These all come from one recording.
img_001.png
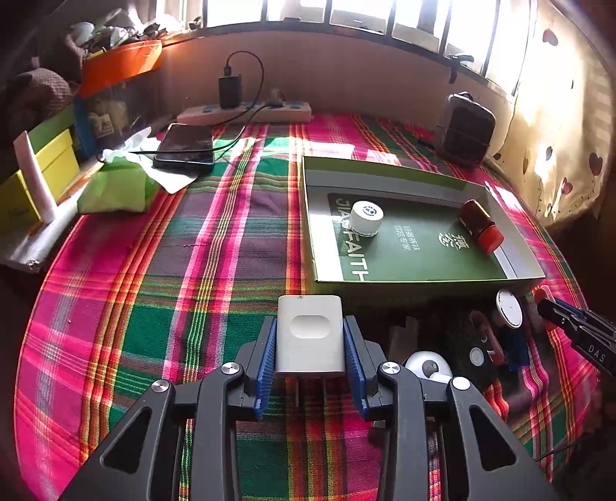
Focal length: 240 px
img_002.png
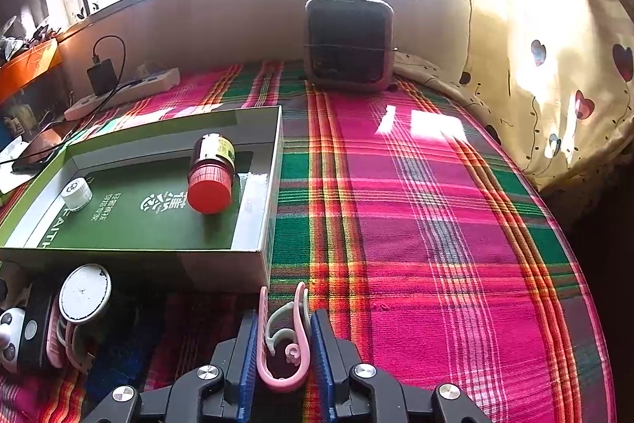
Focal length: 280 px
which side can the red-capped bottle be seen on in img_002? left
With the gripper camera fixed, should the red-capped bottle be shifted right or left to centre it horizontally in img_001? left
